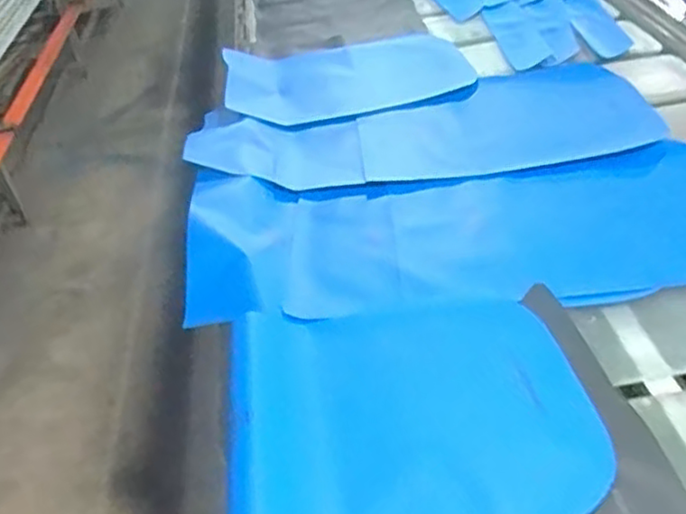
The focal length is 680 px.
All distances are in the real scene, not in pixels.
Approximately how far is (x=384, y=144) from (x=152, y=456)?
1126mm

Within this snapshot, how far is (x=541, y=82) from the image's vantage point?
5.259ft

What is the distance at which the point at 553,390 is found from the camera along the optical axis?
0.88 meters

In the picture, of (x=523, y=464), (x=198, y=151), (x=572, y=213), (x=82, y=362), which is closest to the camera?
(x=523, y=464)

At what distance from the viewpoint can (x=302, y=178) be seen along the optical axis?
134.5 cm

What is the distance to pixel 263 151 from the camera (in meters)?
1.43

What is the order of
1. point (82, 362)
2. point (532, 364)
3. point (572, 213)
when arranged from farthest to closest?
point (82, 362) > point (572, 213) > point (532, 364)

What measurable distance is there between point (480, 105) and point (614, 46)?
395 mm

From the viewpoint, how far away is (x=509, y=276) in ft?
3.44

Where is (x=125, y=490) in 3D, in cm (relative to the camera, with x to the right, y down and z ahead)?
(-59.1, 63.2, 183.7)

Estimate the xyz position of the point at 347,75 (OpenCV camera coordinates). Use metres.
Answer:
(0.011, -0.472, 1.758)

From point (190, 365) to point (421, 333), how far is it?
1385 mm

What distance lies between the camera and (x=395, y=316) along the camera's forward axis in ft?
3.31

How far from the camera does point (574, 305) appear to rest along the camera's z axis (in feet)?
3.28

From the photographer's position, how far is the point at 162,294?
8.420ft

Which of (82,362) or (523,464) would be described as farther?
(82,362)

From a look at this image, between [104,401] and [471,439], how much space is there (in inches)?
61.18

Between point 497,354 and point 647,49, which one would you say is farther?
point 647,49

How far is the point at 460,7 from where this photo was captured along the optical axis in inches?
79.48

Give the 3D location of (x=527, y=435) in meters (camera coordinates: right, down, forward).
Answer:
(0.227, 0.220, 0.834)

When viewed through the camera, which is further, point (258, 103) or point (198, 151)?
point (258, 103)

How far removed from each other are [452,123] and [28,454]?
1535mm

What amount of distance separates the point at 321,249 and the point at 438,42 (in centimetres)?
89.4
